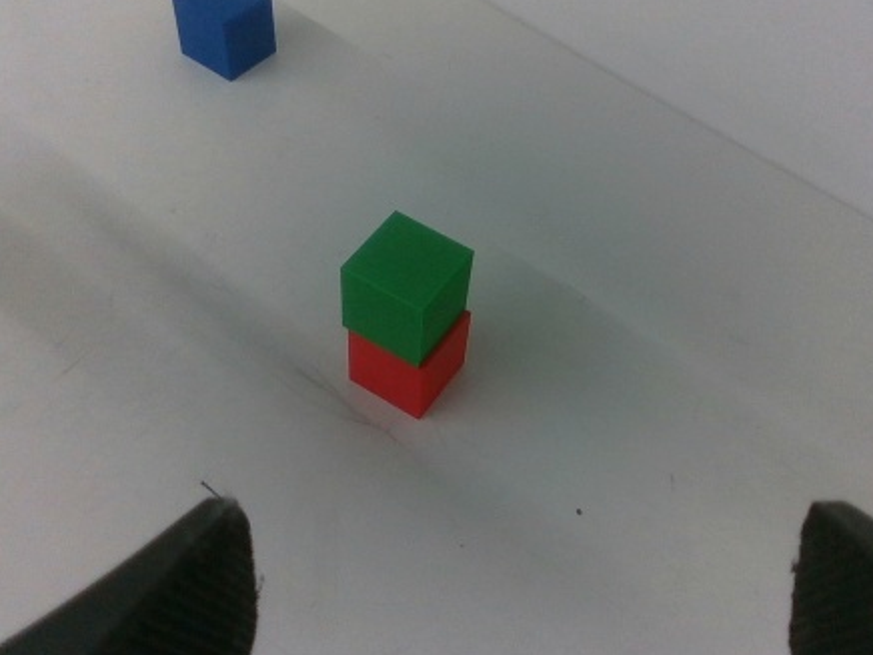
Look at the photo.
distance, fingertips to the green cube:
33.9 centimeters
